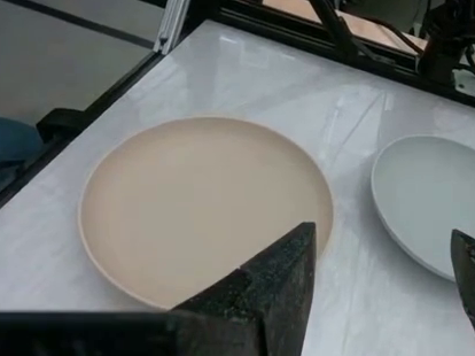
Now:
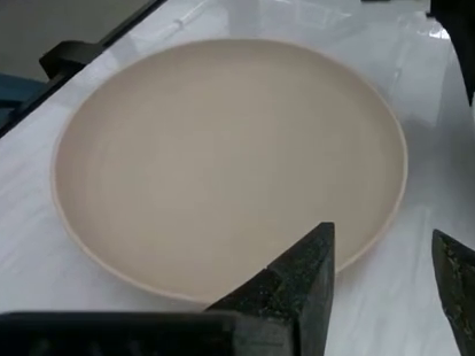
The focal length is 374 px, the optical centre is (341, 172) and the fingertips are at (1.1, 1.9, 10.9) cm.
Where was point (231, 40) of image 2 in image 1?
[200, 118]
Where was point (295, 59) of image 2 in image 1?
[251, 132]
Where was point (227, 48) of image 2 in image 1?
[200, 124]
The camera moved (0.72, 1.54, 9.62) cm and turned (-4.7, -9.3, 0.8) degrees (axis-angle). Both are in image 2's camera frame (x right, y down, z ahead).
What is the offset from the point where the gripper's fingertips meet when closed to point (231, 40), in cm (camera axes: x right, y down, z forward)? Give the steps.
Same point in image 1: (200, 118)
Lens distortion: small
Corrected for the turn = (200, 118) rotated by (4.7, 9.3, -0.8) degrees = (263, 91)
Disparity in y = 91 - 40 = 51 px
Pixels from centre = 91 - 172 = -81 px
Depth = (focal length × move down - pixels from centre × move ahead) / disparity = (374 × 1.54 - (-81) × 9.62) / 51 = (575.96 - (-779.22)) / 51 = 1355.18 / 51 = 26.6 cm
Right of the camera = (x - centre x) × depth / focal length = (231 - 341) × 26.6 / 374 = -7.8 cm
Down from the camera = (y - centre y) × depth / focal length = (40 - 172) × 26.6 / 374 = -9.4 cm
Offset = (right, down, depth) - fingertips = (-7.8, -9.4, 26.6) - (1.1, 1.9, 10.9) = (-8.9, -11.3, 15.7) cm
Would closing now pinch that exact spot? no
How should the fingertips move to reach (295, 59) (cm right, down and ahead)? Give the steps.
Same point in image 1: (251, 132)
Lens distortion: small
Corrected for the turn = (251, 132) rotated by (4.7, 9.3, -0.8) degrees = (312, 103)
Disparity in y = 103 - 59 = 44 px
Pixels from centre = 103 - 172 = -69 px
Depth = (focal length × move down - pixels from centre × move ahead) / disparity = (374 × 1.54 - (-69) × 9.62) / 44 = (575.96 - (-663.78)) / 44 = 1239.74 / 44 = 28.2 cm
Right of the camera = (x - centre x) × depth / focal length = (295 - 341) × 28.2 / 374 = -3.5 cm
Down from the camera = (y - centre y) × depth / focal length = (59 - 172) × 28.2 / 374 = -8.5 cm
Offset = (right, down, depth) - fingertips = (-3.5, -8.5, 28.2) - (1.1, 1.9, 10.9) = (-4.6, -10.4, 17.3) cm
Would closing now pinch that exact spot? no
